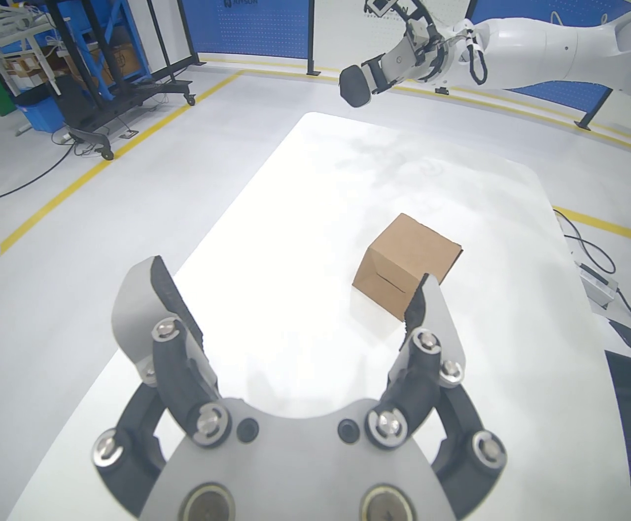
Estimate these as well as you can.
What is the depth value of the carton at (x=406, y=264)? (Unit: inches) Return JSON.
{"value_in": 9.9}
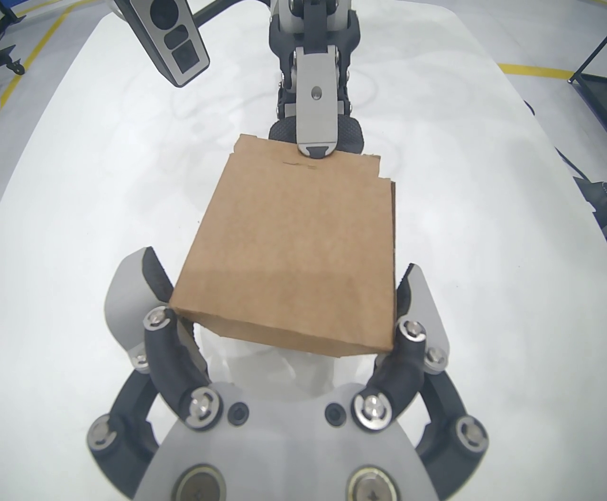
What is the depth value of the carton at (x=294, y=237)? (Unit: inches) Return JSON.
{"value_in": 4.0}
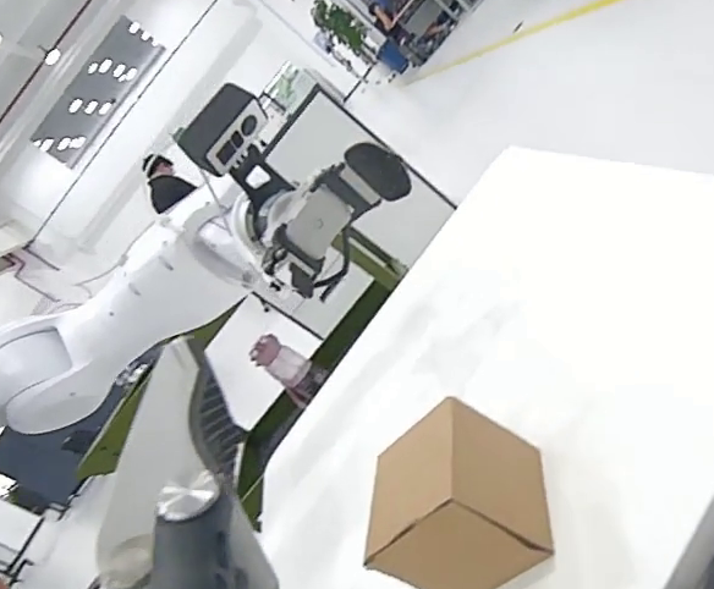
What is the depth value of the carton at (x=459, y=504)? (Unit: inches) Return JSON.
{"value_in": 12.4}
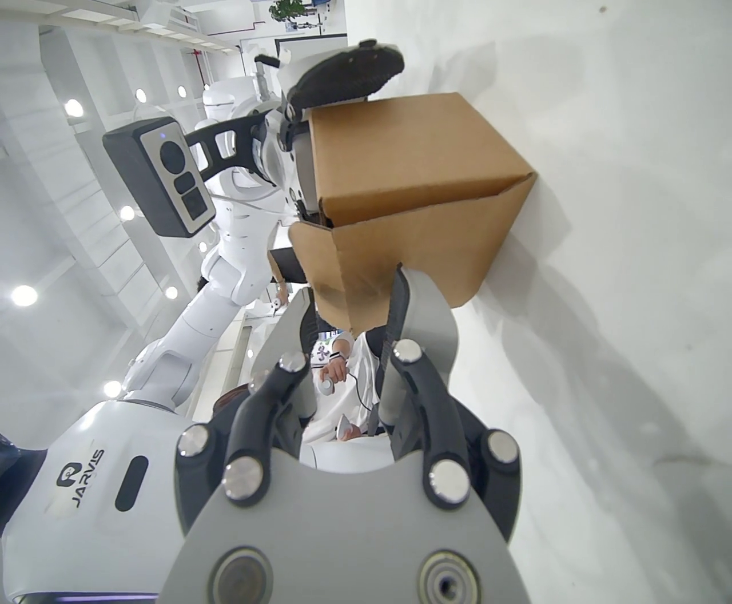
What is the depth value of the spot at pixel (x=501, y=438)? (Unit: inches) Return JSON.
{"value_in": 2.6}
